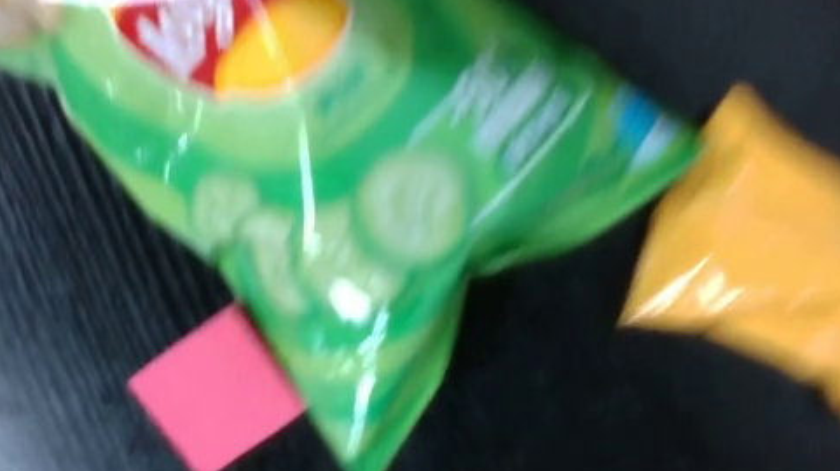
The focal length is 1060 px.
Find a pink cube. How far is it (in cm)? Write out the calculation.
Position in the image: (217, 391)
Edges: (178, 340), (256, 446)
Size in the image = √((256 - 178)² + (446 - 340)²) = 132 px
Real size ≈ 3.8 cm
Distance = focal length · real size / size in the image = 1060 · 3.8 / 132 = 30.5 cm
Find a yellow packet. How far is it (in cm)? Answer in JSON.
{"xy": [772, 286], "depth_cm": 30.8}
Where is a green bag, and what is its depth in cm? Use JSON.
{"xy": [283, 95], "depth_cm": 25.8}
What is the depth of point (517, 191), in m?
0.270
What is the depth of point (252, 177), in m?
0.267
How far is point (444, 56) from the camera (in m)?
0.266
